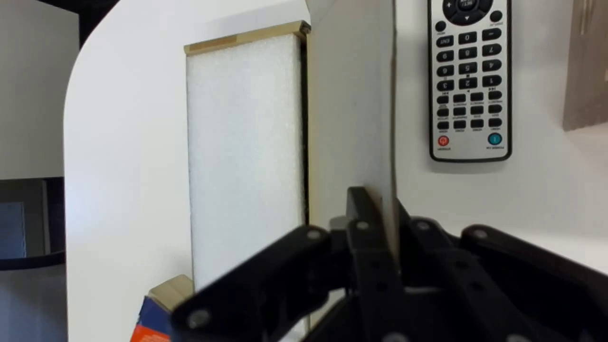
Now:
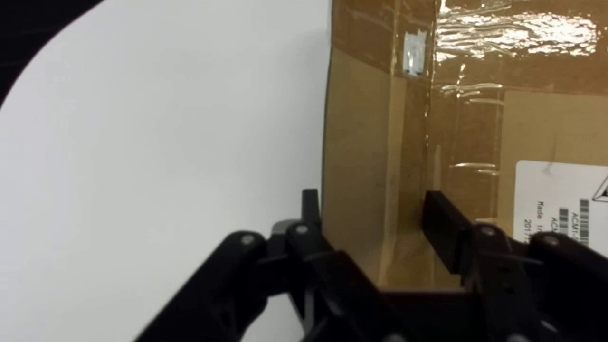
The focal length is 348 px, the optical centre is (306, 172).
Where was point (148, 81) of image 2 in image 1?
[123, 66]
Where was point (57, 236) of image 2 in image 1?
[89, 160]
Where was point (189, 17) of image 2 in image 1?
[141, 21]
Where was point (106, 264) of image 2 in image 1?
[110, 178]
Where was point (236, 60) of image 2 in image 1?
[164, 51]
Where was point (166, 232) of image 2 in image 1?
[135, 161]
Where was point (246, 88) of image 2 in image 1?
[170, 71]
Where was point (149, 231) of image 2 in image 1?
[127, 160]
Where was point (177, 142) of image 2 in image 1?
[138, 106]
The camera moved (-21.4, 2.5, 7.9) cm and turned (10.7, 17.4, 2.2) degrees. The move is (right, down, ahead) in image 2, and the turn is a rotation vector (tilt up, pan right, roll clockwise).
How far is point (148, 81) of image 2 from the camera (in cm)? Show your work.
Match in image 1: (123, 66)
Lens distortion: small
Corrected for the turn = (123, 66) rotated by (-10.7, -17.4, -2.2) degrees = (-35, 128)
Shift in x = -35 - 148 = -183 px
Pixels from centre = -35 - 306 = -341 px
Depth = (focal length × move right - pixels from centre × move ahead) / shift = (348 × (-21.4) - (-341) × 7.9) / (-183) = (-7447.2 - (-2693.9)) / (-183) = -4753.3 / (-183) = 26.0 cm
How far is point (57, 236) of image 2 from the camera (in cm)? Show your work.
Match in image 1: (89, 160)
Lens distortion: small
Corrected for the turn = (89, 160) rotated by (-10.7, -17.4, -2.2) degrees = (-104, 246)
Shift in x = -104 - 57 = -161 px
Pixels from centre = -104 - 306 = -410 px
Depth = (focal length × move right - pixels from centre × move ahead) / shift = (348 × (-21.4) - (-410) × 7.9) / (-161) = (-7447.2 - (-3239)) / (-161) = -4208.2 / (-161) = 26.1 cm
